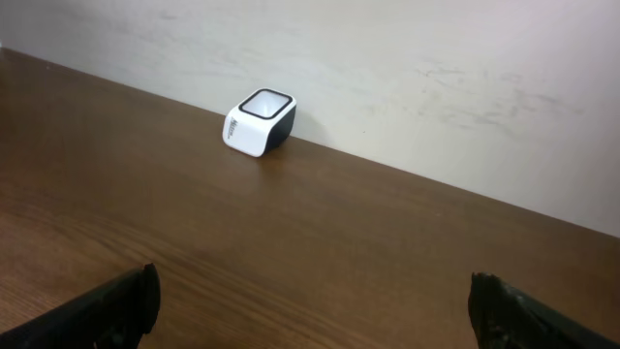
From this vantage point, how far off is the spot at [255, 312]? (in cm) 28.2cm.
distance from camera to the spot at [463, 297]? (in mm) 350mm.
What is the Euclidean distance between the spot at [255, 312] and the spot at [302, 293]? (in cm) 5.2cm.
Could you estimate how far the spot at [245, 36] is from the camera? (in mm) 608mm.
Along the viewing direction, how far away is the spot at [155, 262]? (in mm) 310mm.
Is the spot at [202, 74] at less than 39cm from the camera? No.
